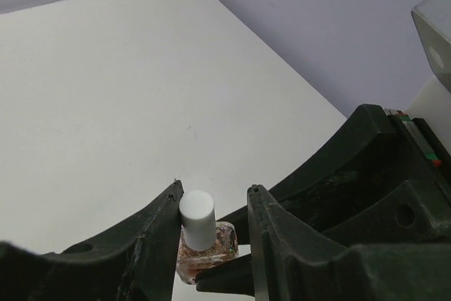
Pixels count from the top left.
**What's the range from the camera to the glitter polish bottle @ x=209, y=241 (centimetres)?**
Looks like 14.8 cm.

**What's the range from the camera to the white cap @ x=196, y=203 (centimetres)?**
Looks like 13.3 cm.

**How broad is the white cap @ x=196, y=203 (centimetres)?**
roughly 1.4 cm

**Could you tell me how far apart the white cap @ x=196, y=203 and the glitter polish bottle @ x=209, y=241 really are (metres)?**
Estimated: 0.025 m.

